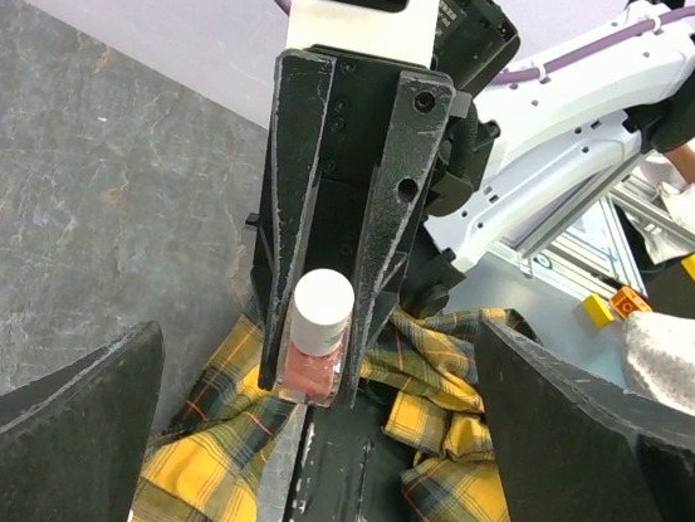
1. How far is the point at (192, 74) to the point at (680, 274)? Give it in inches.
104.0 in
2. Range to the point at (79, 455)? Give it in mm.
94 mm
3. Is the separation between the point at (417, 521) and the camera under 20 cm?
no
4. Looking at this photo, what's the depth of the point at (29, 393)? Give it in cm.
9.2 cm
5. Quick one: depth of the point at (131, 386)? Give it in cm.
12.0 cm
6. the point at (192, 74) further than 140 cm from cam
no
